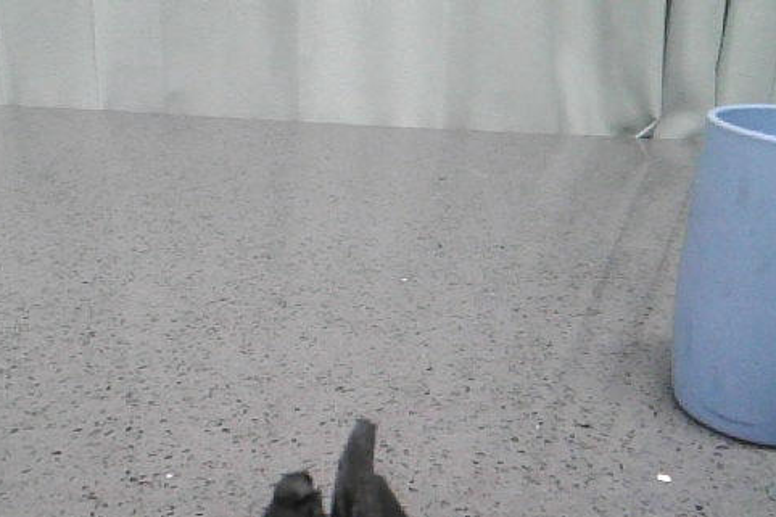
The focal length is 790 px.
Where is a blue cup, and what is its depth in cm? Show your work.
Location: (763, 330)
Edge pixels: (763, 105), (763, 443)
Span in the image = 443 - 105 = 338 px
True span ≈ 12.1 cm
Distance = focal length · true span / span in the image = 790 · 12.1 / 338 = 28.3 cm
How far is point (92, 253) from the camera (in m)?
0.42
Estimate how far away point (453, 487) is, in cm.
25.0
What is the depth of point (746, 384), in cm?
27.1
